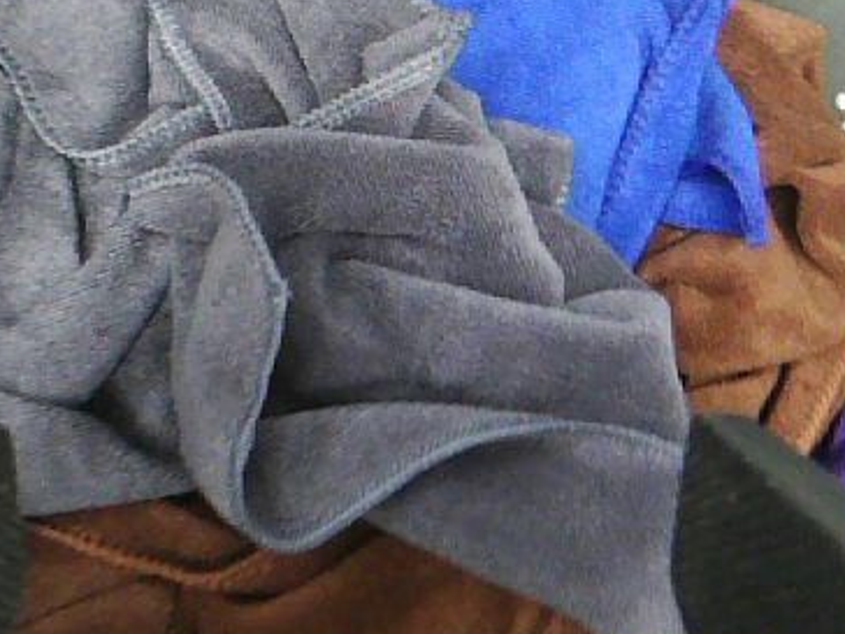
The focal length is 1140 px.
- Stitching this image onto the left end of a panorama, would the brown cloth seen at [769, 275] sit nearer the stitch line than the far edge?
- Yes
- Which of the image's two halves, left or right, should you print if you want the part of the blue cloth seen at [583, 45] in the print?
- Right
